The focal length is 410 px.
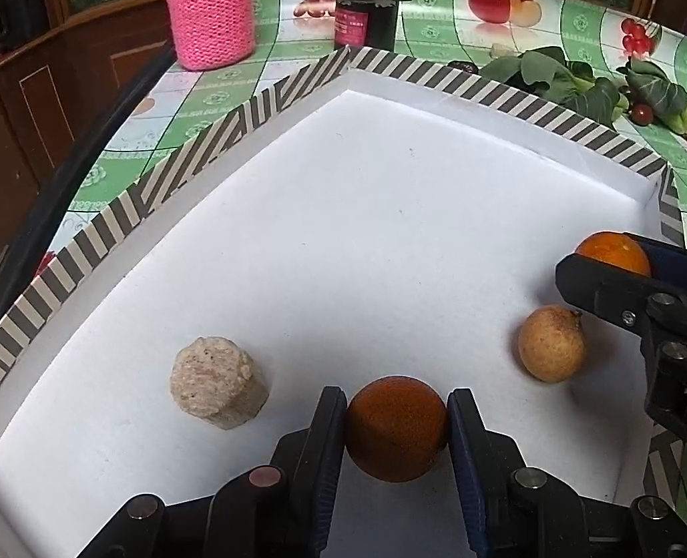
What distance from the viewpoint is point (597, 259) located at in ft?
0.415

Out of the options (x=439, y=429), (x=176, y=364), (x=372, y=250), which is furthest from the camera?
(x=372, y=250)

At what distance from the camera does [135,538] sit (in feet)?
0.188

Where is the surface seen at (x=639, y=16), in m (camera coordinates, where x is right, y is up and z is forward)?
(0.953, 0.926, 0.905)

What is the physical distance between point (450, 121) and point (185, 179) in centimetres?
16.8

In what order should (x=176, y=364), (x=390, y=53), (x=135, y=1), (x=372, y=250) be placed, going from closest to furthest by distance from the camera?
(x=176, y=364)
(x=372, y=250)
(x=390, y=53)
(x=135, y=1)

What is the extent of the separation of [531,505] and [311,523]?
43mm

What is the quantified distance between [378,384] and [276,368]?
0.047m

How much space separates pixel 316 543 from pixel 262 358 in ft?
0.284

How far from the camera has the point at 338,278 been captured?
17.0 cm

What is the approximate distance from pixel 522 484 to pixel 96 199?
24.9 centimetres

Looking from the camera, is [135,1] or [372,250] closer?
[372,250]

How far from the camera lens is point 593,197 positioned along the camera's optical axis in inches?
8.23

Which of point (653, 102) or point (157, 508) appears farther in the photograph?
point (653, 102)

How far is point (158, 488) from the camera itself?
116 millimetres

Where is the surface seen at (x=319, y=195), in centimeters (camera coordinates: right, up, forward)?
(-1.2, 4.2, 20.3)

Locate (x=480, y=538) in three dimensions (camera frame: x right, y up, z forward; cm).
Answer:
(2.5, -4.9, 6.4)

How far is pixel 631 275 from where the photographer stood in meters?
0.108

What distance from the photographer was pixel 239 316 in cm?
15.9

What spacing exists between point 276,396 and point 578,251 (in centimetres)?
12.2

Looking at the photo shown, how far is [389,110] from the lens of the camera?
25.8 cm

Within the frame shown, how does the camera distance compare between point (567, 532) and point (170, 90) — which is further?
point (170, 90)

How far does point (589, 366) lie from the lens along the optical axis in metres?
0.141
